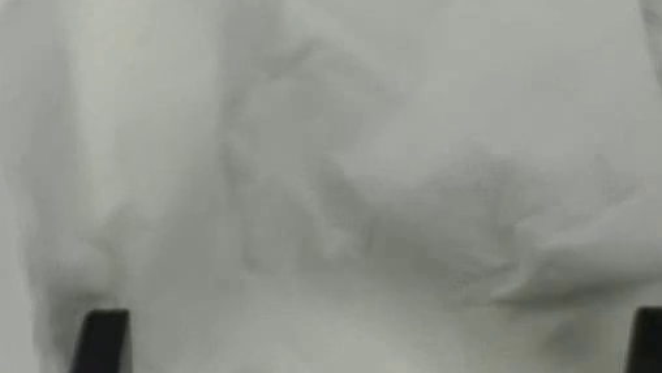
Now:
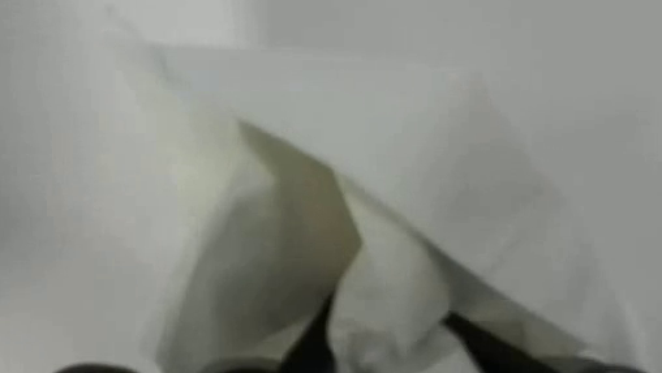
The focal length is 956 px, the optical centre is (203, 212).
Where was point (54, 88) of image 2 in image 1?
out of view
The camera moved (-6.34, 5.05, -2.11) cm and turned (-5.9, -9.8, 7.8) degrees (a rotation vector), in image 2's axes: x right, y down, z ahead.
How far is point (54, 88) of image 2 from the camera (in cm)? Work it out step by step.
In image 1: out of view, so can't triangulate
Depth by eye ~ 20.7 cm
